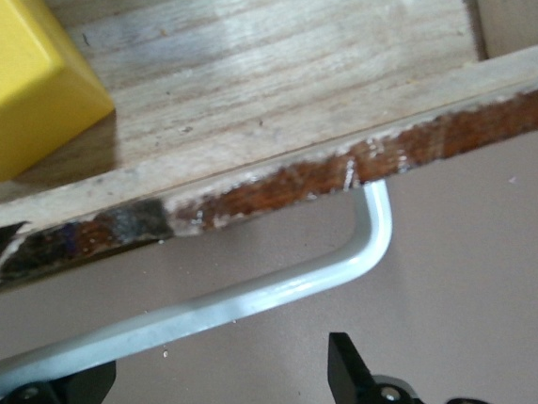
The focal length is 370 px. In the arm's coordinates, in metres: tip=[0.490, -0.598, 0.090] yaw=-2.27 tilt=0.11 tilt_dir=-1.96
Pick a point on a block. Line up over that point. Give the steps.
Block: pixel (20, 91)
Spot straight below the gripper: (215, 293)
Offset right in the image ≈ -0.047 m
Offset up in the image ≈ 0.096 m
Image right, in the arm's axes = (cos(yaw), sin(yaw)) = (cos(-2.27), sin(-2.27)) = (-0.644, -0.765)
Image up, in the arm's axes = (-sin(yaw), cos(yaw)) = (0.765, -0.644)
Move = offset right × image right + offset up × image up = -0.047 × (-0.644, -0.765) + 0.096 × (0.765, -0.644) = (0.104, -0.026) m
Goal = tip + move = (0.490, -0.598) + (0.104, -0.026) = (0.594, -0.624) m
Length of the move = √(0.104² + (-0.026)²) = 0.107 m
Already lined up (within 0.02 m)? 0.107 ≥ 0.02, so no
